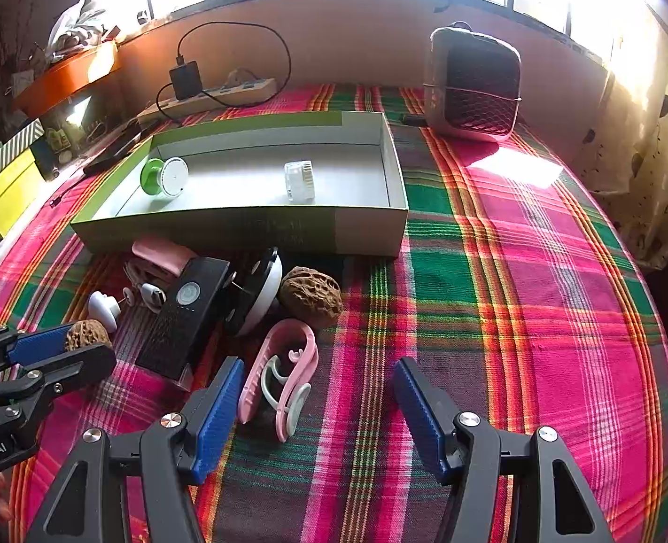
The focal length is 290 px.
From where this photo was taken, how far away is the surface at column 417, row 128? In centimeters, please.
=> Roughly 30.3 cm
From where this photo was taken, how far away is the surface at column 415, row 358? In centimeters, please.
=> Roughly 12.7 cm
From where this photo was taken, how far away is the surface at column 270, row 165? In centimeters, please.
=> Roughly 23.7 cm
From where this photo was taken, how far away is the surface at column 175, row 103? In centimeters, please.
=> Roughly 38.4 cm
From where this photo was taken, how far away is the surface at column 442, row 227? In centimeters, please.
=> Roughly 18.3 cm
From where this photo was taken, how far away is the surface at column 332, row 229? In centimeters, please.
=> Roughly 15.3 cm
